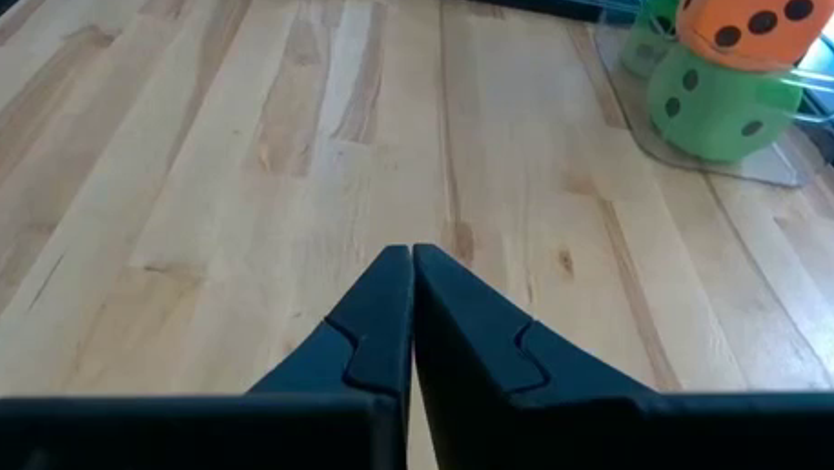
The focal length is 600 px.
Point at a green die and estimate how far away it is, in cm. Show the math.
Location: (723, 110)
Endpoints: (705, 159), (731, 70)
Apparent span = √((731 − 705)² + (159 − 70)²) = 93 px
Physical span ≈ 7.6 cm
Depth = focal length × physical span ÷ apparent span = 600 × 7.6 ÷ 93 = 49.0 cm
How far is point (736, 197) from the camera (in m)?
0.461
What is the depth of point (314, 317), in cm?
31.7
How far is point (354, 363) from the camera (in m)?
0.064
